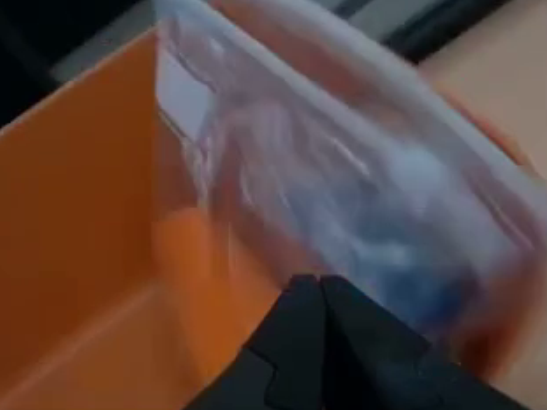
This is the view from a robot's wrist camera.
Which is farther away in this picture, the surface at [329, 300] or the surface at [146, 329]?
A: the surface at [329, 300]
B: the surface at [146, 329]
B

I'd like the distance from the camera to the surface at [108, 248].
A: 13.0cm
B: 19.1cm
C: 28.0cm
C

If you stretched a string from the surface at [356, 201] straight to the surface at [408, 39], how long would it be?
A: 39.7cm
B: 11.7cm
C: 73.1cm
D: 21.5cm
D

